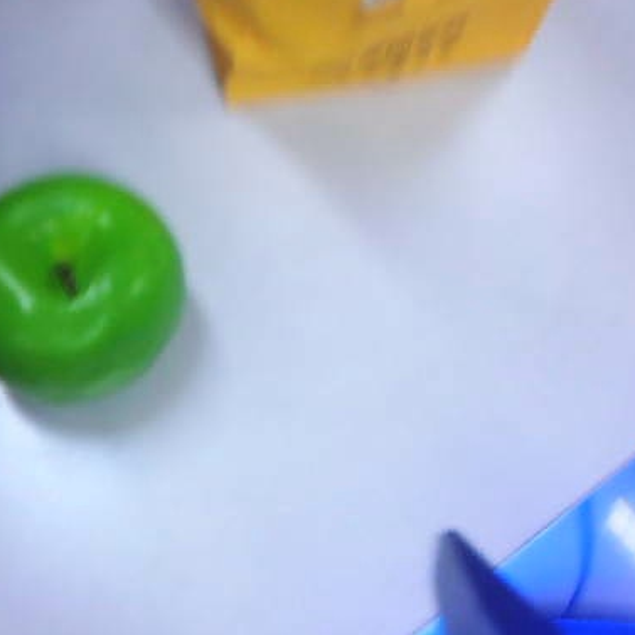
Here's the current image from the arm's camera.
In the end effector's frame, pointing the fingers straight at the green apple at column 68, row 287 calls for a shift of 3.8 cm left and 5.3 cm down.
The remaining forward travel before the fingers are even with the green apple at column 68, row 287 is 14.0 cm.
